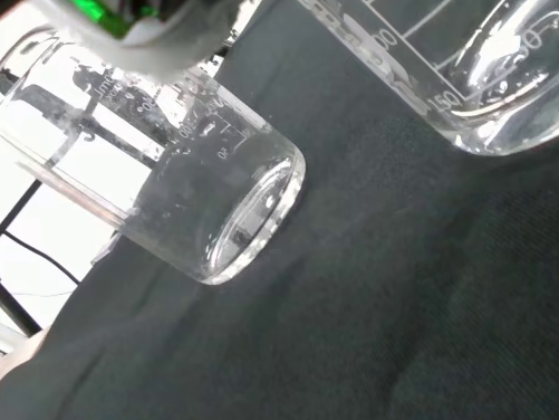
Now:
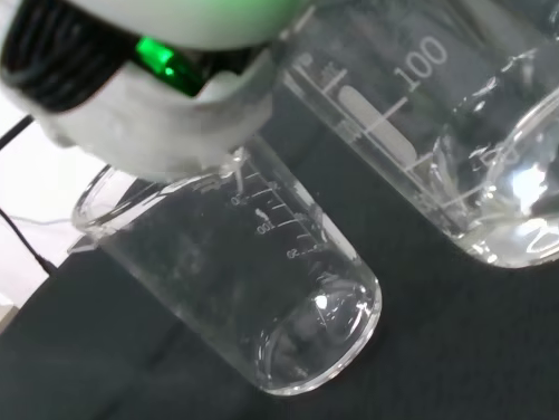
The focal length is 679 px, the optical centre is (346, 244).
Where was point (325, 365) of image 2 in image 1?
[253, 236]
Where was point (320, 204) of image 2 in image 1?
[272, 123]
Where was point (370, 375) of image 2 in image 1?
[292, 229]
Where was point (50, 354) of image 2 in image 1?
[70, 342]
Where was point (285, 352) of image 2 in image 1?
[209, 230]
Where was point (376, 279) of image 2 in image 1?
[301, 150]
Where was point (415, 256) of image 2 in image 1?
[337, 118]
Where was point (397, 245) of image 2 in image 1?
[325, 118]
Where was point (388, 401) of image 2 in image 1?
[303, 240]
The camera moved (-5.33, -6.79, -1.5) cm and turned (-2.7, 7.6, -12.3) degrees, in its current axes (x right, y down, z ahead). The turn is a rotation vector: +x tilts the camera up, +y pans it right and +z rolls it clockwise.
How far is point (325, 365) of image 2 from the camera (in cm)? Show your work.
In image 1: (253, 236)
Lens distortion: small
Without the rotation = (253, 236) rotated by (2.7, -7.6, 12.3) degrees = (167, 173)
Disparity in y = 173 - 365 = -192 px
Pixels from centre = 173 - 244 = -71 px
Depth = (focal length × move down - pixels from centre × move ahead) / disparity = (679 × (-6.79) - (-71) × (-1.5)) / (-192) = (-4610.41 - 106.5) / (-192) = -4716.91 / (-192) = 24.6 cm
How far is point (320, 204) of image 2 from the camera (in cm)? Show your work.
In image 1: (272, 123)
Lens distortion: small
Without the rotation = (272, 123) rotated by (2.7, -7.6, 12.3) degrees = (211, 64)
Disparity in y = 64 - 204 = -140 px
Pixels from centre = 64 - 244 = -180 px
Depth = (focal length × move down - pixels from centre × move ahead) / disparity = (679 × (-6.79) - (-180) × (-1.5)) / (-140) = (-4610.41 - 270) / (-140) = -4880.41 / (-140) = 34.9 cm
